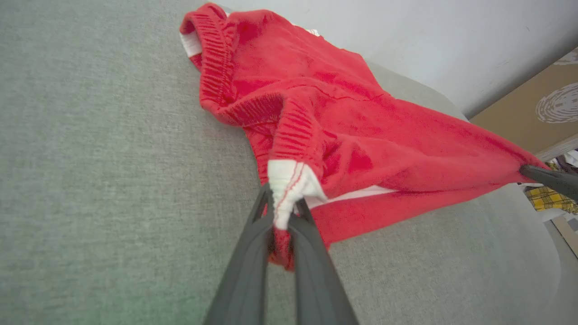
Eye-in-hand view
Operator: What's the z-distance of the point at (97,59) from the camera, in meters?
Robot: approx. 0.143m
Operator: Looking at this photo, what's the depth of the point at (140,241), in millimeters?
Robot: approx. 105mm
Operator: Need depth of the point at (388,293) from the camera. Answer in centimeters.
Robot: approx. 16.0cm
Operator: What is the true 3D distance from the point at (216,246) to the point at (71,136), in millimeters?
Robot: approx. 96mm
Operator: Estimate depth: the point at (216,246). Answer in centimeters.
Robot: approx. 12.0cm
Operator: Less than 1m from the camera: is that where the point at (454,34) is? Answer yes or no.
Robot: yes
